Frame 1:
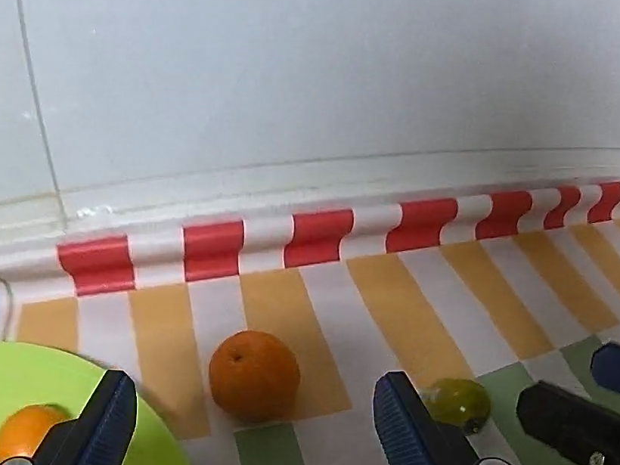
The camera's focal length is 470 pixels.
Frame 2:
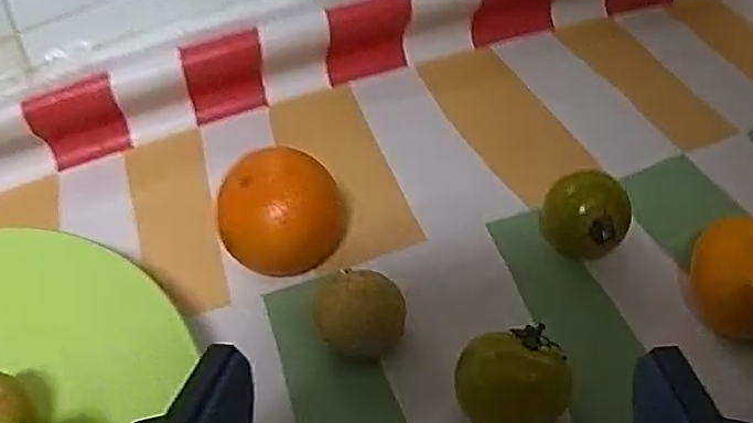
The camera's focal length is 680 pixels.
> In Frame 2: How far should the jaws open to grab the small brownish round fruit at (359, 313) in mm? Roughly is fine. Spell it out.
twenty-seven millimetres
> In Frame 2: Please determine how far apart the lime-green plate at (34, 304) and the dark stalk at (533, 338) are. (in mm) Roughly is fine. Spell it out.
one hundred sixty-three millimetres
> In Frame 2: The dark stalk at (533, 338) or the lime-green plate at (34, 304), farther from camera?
the lime-green plate
